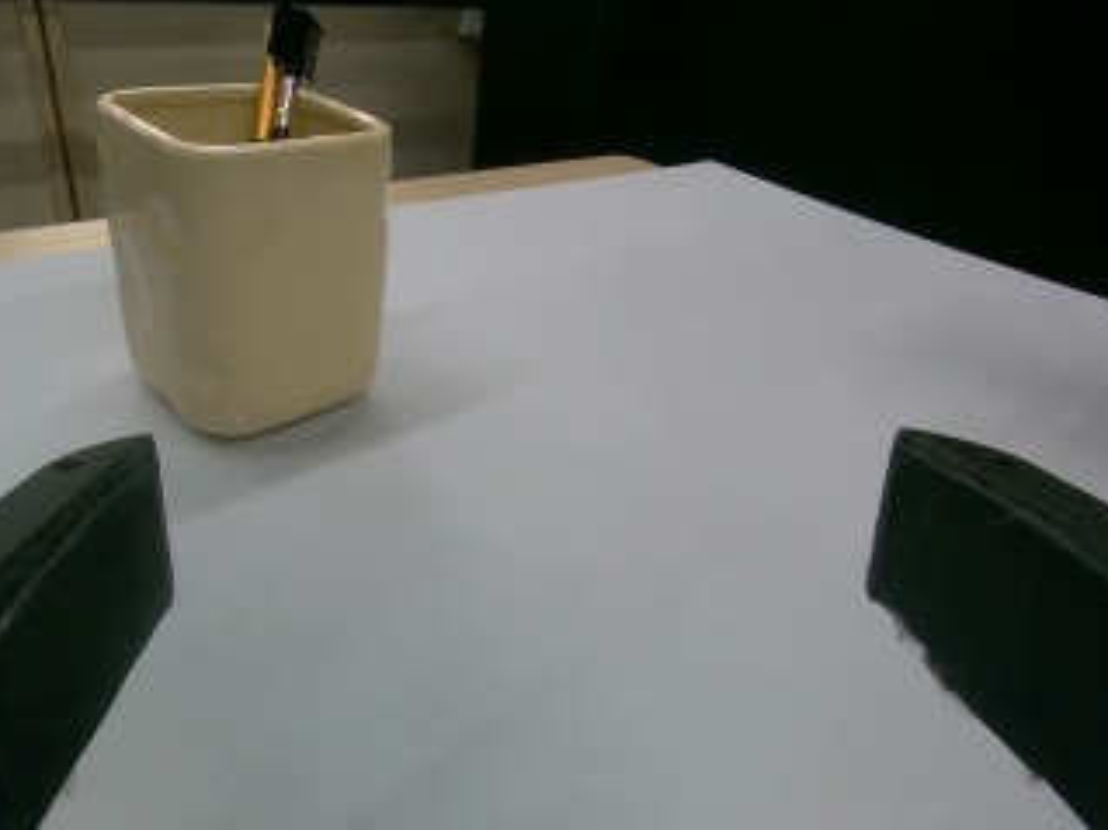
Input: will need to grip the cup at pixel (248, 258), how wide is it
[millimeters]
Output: Roughly 95 mm
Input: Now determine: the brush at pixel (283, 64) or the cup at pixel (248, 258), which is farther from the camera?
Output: The brush
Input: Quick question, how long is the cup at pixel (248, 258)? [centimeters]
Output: Roughly 13.6 cm
